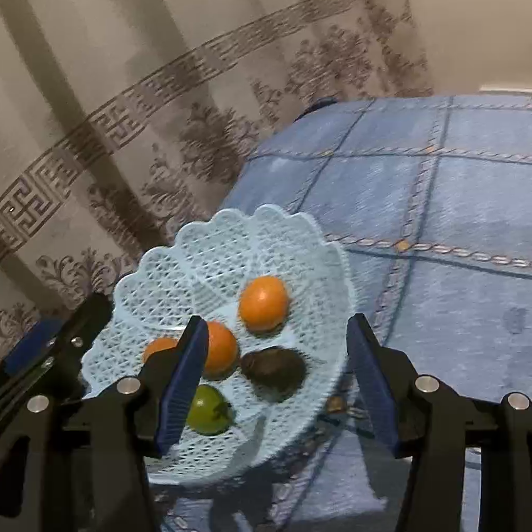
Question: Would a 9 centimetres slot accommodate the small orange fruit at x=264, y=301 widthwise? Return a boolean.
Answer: true

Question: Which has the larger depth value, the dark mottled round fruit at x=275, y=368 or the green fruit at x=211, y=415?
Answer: the dark mottled round fruit

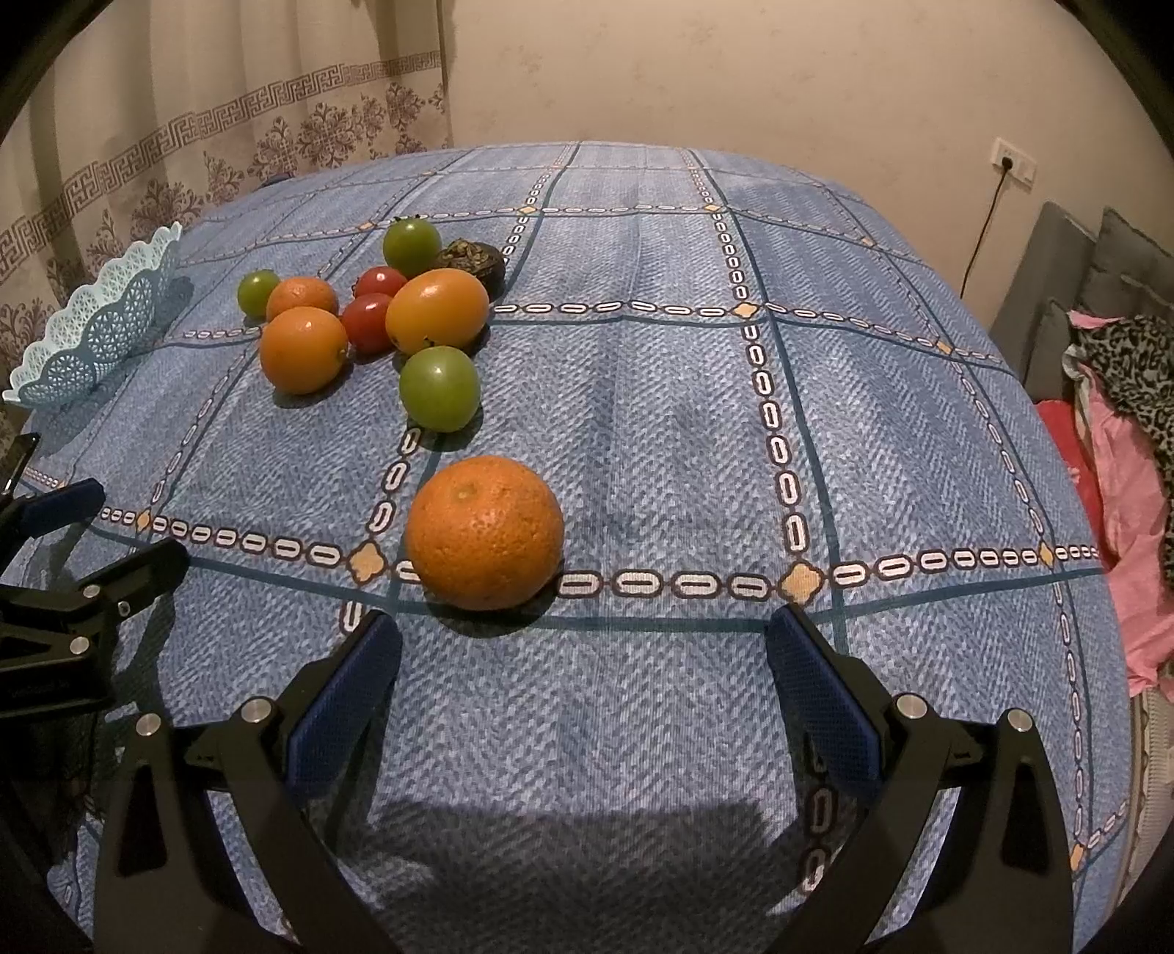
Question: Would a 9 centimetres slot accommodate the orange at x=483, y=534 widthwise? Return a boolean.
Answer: true

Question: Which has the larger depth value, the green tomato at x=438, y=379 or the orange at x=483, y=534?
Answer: the green tomato

